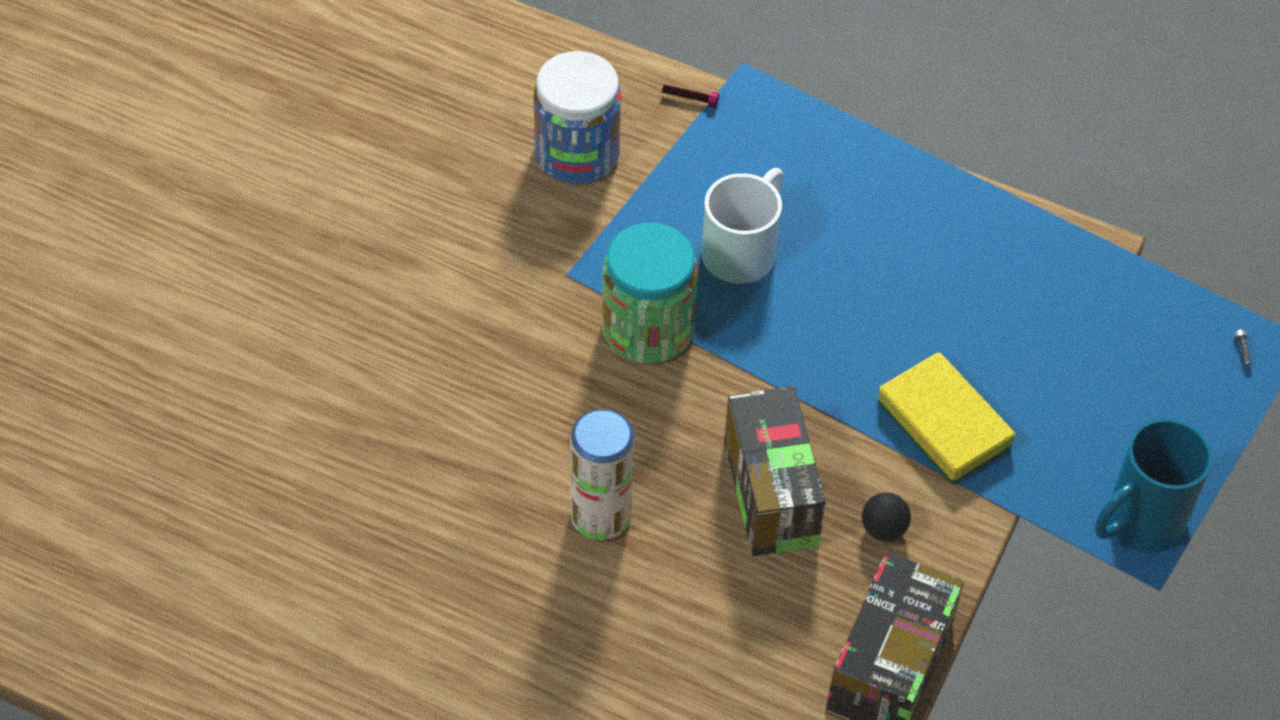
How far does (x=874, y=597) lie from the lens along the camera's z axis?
2.01 metres

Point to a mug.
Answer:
(1150,502)

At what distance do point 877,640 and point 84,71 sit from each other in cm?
100.1

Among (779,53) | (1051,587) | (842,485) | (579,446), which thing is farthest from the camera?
(779,53)

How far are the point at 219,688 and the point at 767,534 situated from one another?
1.574 feet

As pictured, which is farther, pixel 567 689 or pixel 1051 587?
pixel 1051 587

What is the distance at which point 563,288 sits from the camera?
2281 millimetres

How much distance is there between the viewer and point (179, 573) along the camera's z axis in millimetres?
2098

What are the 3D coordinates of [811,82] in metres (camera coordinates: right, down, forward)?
(0.258, -0.417, 3.670)

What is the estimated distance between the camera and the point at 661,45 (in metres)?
3.71

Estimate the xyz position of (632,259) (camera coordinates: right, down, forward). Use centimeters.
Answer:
(-0.7, -8.9, 216.2)

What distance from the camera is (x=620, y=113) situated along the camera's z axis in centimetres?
231.4

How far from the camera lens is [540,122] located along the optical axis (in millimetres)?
2299

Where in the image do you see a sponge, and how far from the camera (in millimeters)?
[945, 418], 2177 millimeters

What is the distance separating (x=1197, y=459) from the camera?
2.09m

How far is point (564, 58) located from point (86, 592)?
0.66 metres

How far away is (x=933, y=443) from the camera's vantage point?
2161 mm

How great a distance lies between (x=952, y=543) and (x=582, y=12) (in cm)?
178.7

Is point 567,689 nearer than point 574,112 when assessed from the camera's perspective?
Yes
